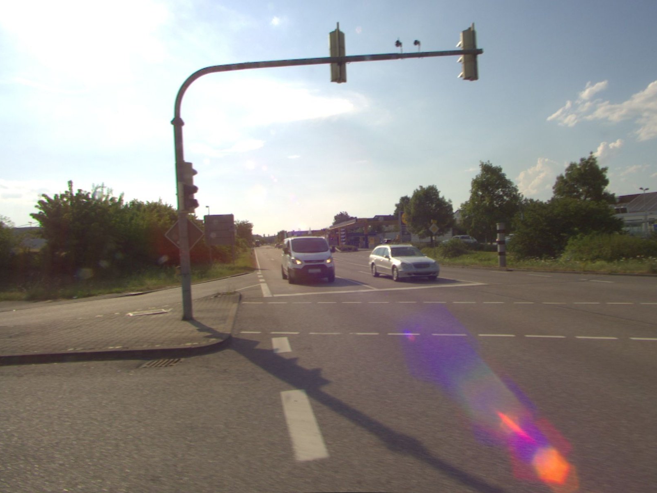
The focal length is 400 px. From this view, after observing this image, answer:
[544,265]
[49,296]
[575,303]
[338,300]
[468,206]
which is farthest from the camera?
[468,206]

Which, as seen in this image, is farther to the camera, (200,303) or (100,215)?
(100,215)

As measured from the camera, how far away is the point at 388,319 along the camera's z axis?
8229 millimetres

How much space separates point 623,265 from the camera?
1684 cm

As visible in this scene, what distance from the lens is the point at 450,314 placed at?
857cm

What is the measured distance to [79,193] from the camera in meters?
23.9

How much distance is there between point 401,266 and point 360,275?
17.7 feet

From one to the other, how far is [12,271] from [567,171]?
4154 cm

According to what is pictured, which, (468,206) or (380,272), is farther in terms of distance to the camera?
(468,206)

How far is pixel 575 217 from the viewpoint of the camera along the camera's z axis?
2357cm

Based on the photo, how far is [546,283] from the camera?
14336mm

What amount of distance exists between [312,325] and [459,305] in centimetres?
407

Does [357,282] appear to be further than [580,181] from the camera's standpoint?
No

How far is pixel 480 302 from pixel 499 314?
1.95m

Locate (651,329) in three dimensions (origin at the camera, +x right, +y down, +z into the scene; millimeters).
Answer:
(5474, 1353, 6549)

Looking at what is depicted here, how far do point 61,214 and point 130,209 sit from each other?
8223mm

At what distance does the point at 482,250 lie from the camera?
4210 cm

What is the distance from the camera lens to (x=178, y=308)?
36.2 feet

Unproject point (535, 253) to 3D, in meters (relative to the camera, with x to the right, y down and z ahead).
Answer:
(13.24, 0.42, 25.14)

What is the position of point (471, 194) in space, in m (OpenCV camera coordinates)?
(15.89, -5.53, 44.05)

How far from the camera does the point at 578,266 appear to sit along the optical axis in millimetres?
18226

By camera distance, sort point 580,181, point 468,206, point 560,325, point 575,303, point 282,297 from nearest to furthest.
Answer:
point 560,325 < point 575,303 < point 282,297 < point 580,181 < point 468,206

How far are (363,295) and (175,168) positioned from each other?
6381mm
